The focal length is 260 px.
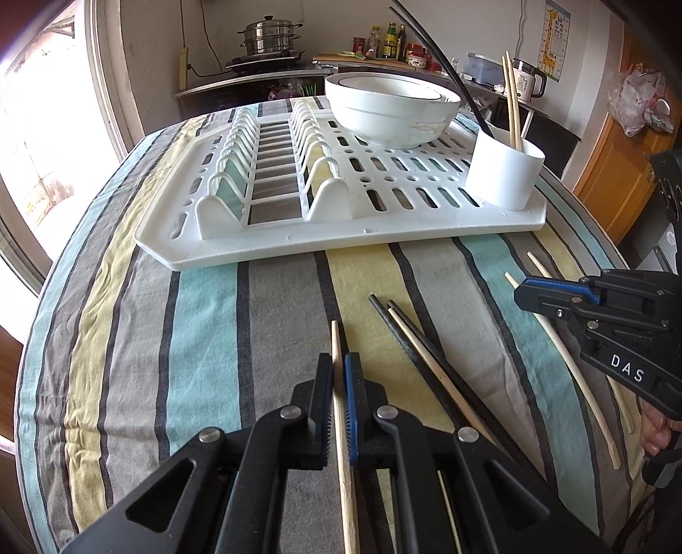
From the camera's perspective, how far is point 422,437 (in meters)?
0.065

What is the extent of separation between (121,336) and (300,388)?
137 mm

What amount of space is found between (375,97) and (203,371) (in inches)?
9.84

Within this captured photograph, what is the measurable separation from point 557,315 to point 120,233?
0.368 meters

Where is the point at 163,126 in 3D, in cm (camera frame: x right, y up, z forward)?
(-76.2, 72.9, 78.5)

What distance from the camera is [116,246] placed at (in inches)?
7.03

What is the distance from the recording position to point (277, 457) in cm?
5.7

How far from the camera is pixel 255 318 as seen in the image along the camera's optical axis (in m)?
0.143

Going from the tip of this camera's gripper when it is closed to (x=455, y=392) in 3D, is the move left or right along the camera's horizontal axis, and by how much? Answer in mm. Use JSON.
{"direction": "right", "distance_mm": 61}

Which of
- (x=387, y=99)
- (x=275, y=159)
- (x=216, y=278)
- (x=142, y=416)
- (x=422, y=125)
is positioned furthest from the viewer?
(x=275, y=159)

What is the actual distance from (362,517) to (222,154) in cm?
27.4

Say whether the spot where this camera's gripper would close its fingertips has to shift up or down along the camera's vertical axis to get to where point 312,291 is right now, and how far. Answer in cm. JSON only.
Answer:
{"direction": "up", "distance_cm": 3.6}

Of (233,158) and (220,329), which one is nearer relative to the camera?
(220,329)

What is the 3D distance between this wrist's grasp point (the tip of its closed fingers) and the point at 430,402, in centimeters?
5.3

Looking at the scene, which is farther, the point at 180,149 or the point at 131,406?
the point at 180,149

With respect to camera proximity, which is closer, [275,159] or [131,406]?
[131,406]

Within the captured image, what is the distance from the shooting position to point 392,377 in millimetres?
126

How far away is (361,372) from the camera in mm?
101

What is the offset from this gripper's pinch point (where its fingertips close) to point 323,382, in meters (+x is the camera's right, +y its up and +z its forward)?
(-0.005, 0.001, -0.036)

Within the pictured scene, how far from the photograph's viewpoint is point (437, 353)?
0.430ft

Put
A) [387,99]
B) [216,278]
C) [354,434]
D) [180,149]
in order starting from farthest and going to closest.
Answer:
[180,149] → [387,99] → [216,278] → [354,434]

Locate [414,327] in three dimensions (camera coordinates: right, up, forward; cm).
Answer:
(4.3, -1.9, 13.9)

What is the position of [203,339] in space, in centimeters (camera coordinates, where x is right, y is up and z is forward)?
(-7.6, -2.6, 13.4)

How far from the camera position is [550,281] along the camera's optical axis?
5.01 inches

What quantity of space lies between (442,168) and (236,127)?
0.754 feet

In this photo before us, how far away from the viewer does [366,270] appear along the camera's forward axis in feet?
0.536

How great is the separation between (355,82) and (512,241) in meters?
0.255
